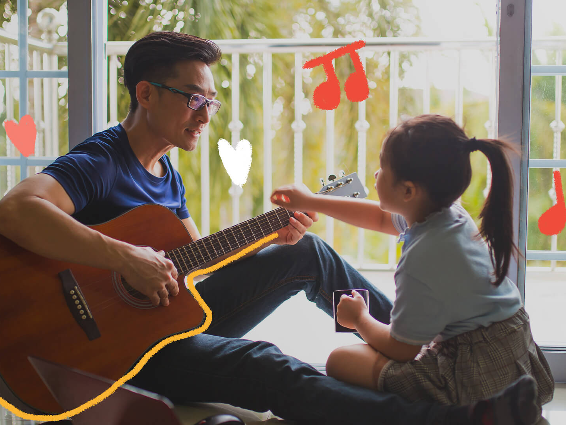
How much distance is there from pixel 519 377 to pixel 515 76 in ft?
3.23

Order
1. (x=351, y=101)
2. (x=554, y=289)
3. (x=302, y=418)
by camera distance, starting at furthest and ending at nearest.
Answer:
(x=351, y=101) → (x=554, y=289) → (x=302, y=418)

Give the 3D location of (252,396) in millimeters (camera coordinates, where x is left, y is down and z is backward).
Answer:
(73, 429, -1083)

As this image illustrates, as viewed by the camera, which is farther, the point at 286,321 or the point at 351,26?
the point at 351,26

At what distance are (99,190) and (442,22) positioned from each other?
2.31 meters

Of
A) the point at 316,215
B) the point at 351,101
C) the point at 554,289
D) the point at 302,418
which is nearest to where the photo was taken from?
the point at 302,418

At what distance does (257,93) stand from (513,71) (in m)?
1.48

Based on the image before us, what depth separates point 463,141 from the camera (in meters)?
0.92

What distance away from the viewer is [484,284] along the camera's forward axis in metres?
0.91

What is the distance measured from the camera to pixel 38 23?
5.32 feet

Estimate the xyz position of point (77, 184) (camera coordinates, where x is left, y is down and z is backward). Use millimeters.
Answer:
(469, -64, -1047)

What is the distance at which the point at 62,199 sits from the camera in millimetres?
1022

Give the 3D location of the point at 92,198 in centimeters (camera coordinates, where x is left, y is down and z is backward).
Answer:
(45, -3, -110)

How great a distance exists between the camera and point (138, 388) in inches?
42.5

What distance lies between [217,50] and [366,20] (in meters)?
1.80

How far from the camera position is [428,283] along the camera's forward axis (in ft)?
2.93

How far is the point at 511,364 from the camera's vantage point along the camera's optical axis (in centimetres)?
92

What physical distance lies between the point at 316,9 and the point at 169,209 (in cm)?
203

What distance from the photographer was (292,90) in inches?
104

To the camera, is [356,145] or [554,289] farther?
[356,145]

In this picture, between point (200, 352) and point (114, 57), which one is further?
point (114, 57)

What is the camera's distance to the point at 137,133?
1.25 meters

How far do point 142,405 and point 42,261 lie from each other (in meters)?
0.39
